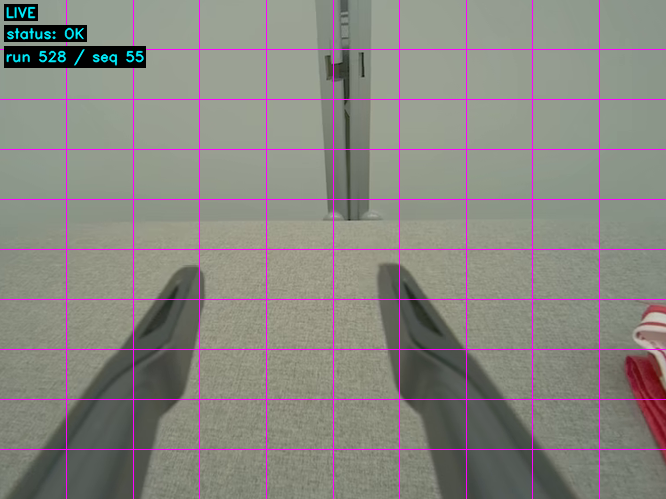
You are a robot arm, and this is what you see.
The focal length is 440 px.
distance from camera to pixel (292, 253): 16.3 inches.
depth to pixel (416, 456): 9.2 inches.
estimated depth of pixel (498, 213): 30.1 inches.
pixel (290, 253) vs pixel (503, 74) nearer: Pixel (290, 253).
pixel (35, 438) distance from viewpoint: 9.4 inches.
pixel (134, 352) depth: 3.1 inches.
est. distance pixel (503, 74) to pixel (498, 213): 8.7 inches.
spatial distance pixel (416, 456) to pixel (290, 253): 8.8 inches.
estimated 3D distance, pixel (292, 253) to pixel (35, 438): 9.7 inches.
